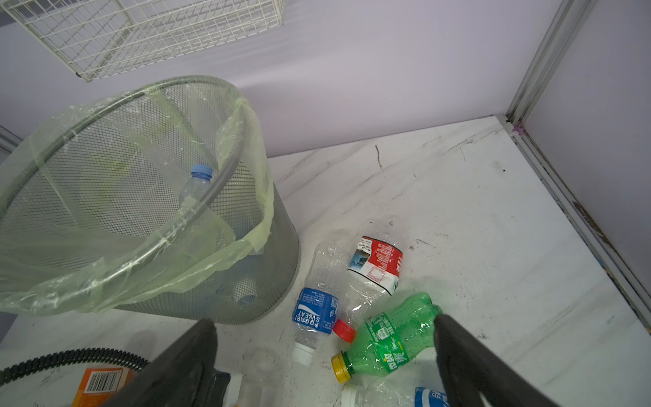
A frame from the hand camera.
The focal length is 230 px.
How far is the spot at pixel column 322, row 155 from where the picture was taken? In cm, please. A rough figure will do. 57 cm.
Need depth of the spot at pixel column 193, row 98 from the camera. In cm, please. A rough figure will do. 31 cm.
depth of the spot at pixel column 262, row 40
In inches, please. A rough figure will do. 16 in.
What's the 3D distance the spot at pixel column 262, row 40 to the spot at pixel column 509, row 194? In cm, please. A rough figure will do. 53 cm.
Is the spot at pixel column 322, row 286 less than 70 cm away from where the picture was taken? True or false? True.
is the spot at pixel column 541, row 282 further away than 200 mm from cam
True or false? True.
